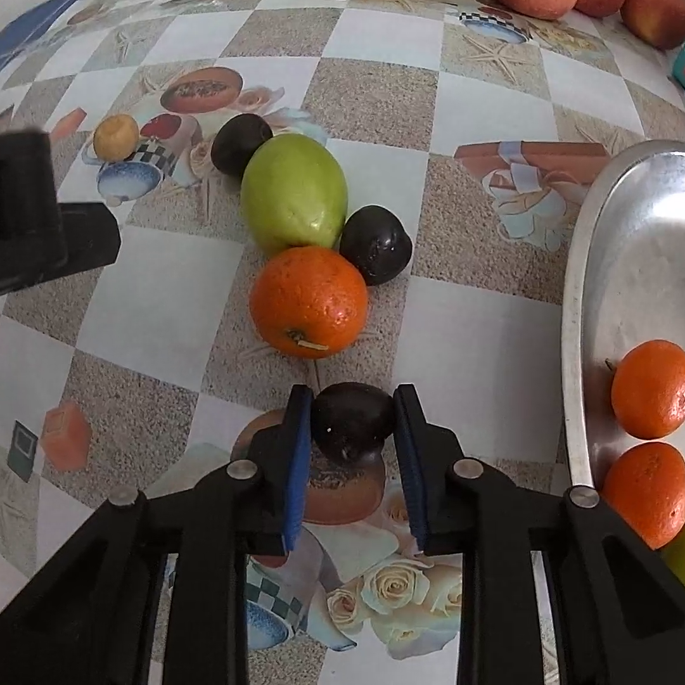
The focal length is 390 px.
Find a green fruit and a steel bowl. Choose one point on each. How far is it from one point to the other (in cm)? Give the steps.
Green fruit: pixel (292, 182), depth ≈ 12.3 cm
Steel bowl: pixel (679, 251), depth ≈ 14.6 cm
Gap in the image plane ≈ 19.0 cm
Depth gap = 14.6 − 12.3 = 2.3 cm
Straight-line distance = √(gap in the image plane² + depth gap²) = √(19.0² + 2.3²) = 19.1 cm
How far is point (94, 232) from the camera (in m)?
0.089
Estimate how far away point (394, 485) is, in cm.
12.1
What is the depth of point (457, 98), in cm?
17.9
